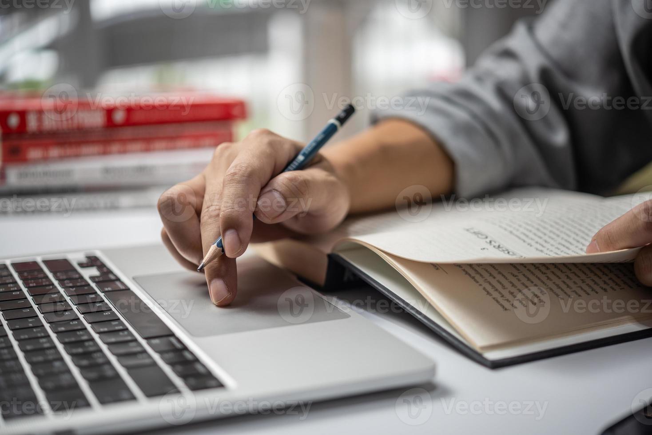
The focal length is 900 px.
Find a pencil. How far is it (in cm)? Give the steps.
Location: (293, 167)
Edges: (197, 271), (352, 105)
Size in the image = √((352 − 197)² + (271 − 105)²) = 227 px
Actual size ≈ 14.0 cm
Depth = focal length × actual size / size in the image = 900 × 14.0 / 227 = 55.5 cm
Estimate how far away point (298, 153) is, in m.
0.566
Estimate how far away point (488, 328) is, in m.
0.444
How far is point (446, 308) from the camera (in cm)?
45.2
